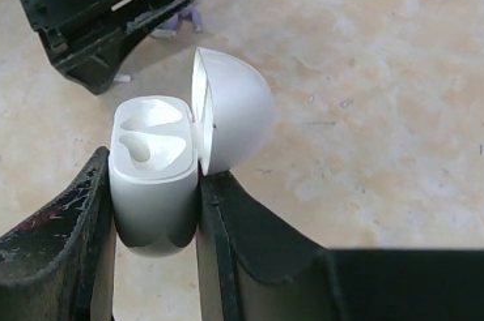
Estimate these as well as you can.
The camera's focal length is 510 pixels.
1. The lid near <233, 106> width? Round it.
2 cm
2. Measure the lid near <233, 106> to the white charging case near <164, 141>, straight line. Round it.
2 cm
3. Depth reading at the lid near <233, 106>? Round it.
12 cm
